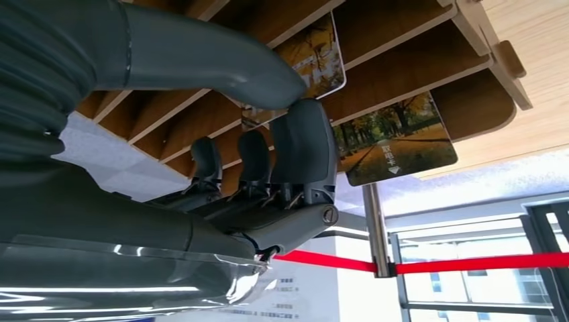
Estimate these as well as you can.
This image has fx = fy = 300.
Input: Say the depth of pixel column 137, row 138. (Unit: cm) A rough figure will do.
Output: It's roughly 21 cm from the lens.
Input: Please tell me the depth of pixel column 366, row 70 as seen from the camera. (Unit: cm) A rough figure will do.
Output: The depth is 16 cm.
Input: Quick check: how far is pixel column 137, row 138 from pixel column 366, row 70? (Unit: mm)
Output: Best guess: 158 mm.
